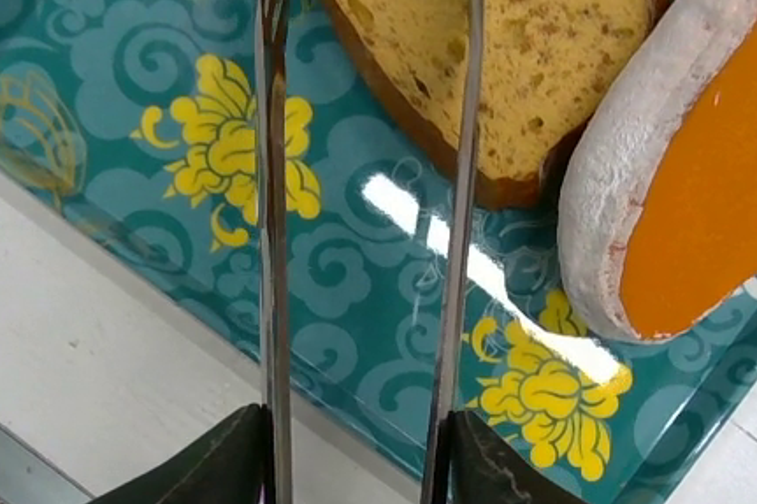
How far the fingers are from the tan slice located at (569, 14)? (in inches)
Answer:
5.6 inches
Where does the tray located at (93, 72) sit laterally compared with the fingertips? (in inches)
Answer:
left: 3.5 inches
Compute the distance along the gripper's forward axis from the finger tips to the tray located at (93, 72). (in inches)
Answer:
5.0 inches
